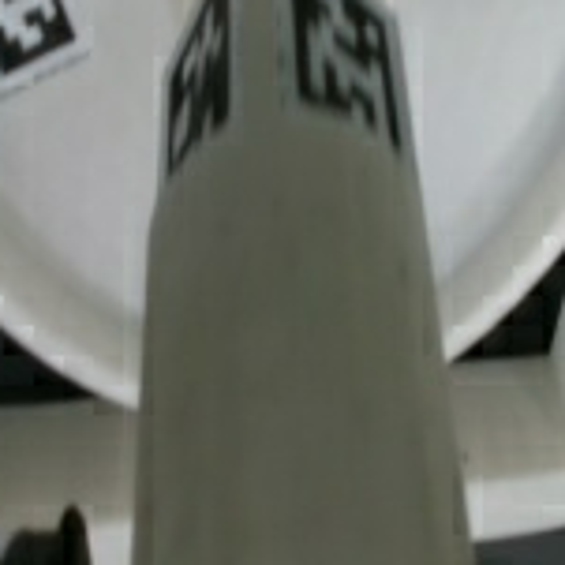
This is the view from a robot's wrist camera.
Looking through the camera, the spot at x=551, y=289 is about 193 mm away.
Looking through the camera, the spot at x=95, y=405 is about 192 mm away.
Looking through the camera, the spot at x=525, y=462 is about 186 mm away.
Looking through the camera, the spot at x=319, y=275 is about 68 mm away.
